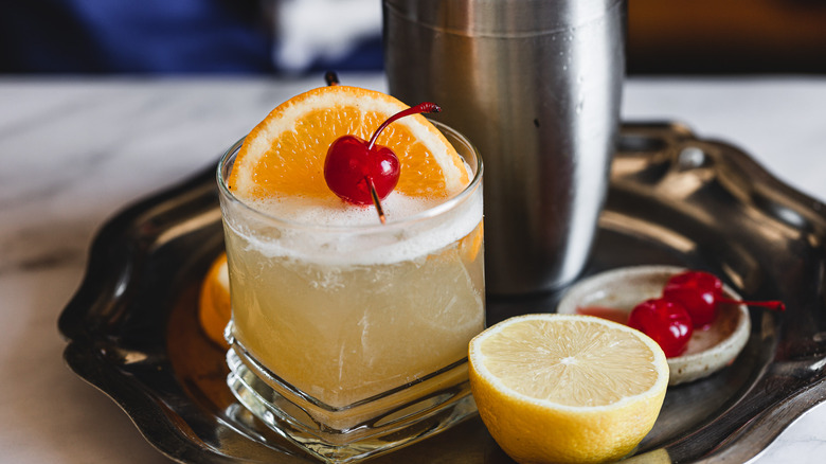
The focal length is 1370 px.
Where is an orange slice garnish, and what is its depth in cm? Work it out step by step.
Location: (333, 119)
Endpoints: (241, 146), (451, 146)
Size in the image = 451 − 241 = 210 px
Actual size ≈ 6.9 cm
Depth = focal length × actual size / size in the image = 1370 × 6.9 / 210 = 45.0 cm
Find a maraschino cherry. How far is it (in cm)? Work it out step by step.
Location: (366, 164)
Endpoints: (338, 195), (427, 102)
Size in the image = √((427 − 338)² + (195 − 102)²) = 129 px
Actual size ≈ 4.1 cm
Depth = focal length × actual size / size in the image = 1370 × 4.1 / 129 = 43.5 cm
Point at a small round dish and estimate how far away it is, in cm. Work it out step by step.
Location: (648, 287)
Endpoints: (576, 283), (741, 349)
Size in the image = √((741 − 576)² + (349 − 283)²) = 178 px
Actual size ≈ 6.8 cm
Depth = focal length × actual size / size in the image = 1370 × 6.8 / 178 = 52.3 cm
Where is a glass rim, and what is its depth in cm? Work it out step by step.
Location: (364, 226)
Endpoints: (222, 194), (477, 188)
Size in the image = √((477 − 222)² + (194 − 188)²) = 255 px
Actual size ≈ 8.0 cm
Depth = focal length × actual size / size in the image = 1370 × 8.0 / 255 = 43.0 cm
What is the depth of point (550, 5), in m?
0.483
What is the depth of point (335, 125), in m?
0.454
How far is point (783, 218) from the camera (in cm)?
57.5
